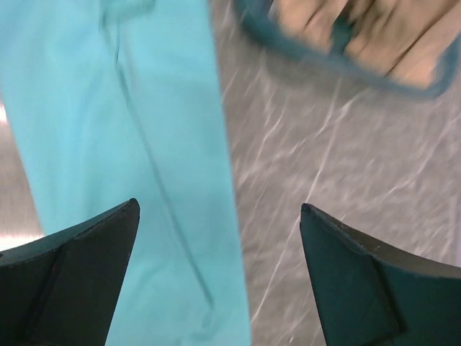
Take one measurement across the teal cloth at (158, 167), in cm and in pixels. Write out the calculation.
True size ≈ 21.3 cm
Opposite edges: (30, 184), (228, 159)
Size in the image = √((228 − 30)² + (184 − 159)²) = 200 px
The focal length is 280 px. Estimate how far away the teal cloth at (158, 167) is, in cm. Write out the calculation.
Distance from the camera = focal length × true size ÷ size in the image = 280 × 21.3 ÷ 200 = 29.8 cm
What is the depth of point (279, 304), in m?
0.411
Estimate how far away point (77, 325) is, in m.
0.091
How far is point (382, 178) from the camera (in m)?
0.482
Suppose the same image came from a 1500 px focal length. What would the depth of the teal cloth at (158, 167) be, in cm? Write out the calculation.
Distance from the camera = focal length × true size ÷ size in the image = 1500 × 21.3 ÷ 200 = 159.8 cm
